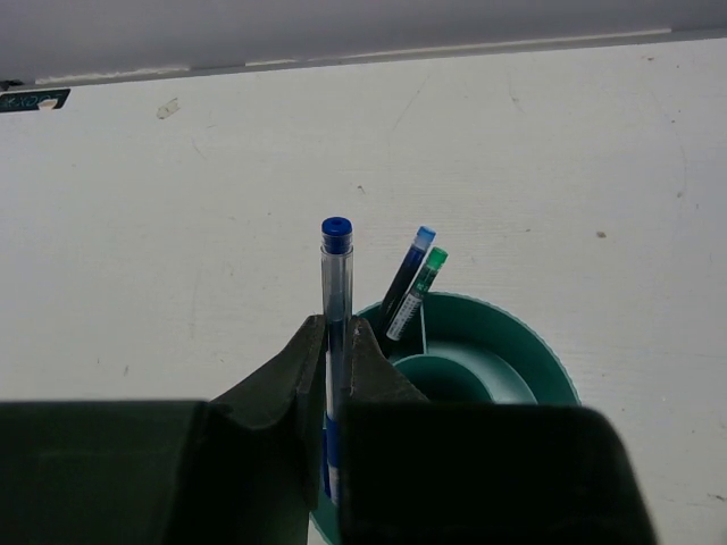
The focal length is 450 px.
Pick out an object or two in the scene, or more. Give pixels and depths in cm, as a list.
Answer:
- teal organizer (500, 329): 26.4 cm
- thin blue pen (336, 259): 13.2 cm

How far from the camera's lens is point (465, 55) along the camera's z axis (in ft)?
1.55

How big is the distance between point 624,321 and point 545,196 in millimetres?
120

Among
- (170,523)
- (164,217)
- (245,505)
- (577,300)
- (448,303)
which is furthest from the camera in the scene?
(164,217)

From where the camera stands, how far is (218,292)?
394 millimetres

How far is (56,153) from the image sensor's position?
512mm

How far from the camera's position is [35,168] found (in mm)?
507

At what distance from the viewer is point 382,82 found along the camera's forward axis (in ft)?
1.55

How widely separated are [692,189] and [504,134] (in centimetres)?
15.9

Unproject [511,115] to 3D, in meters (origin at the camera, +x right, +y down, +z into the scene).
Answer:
(0.150, -0.155, 0.424)

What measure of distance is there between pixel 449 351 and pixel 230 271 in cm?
20.6

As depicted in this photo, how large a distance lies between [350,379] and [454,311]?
19.4cm

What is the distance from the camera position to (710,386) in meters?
0.30

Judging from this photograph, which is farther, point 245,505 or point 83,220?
point 83,220

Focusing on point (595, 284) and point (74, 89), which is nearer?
point (595, 284)

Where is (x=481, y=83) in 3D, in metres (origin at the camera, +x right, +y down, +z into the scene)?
(0.128, -0.195, 0.448)

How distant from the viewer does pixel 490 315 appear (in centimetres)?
25.8

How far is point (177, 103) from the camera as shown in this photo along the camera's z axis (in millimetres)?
513
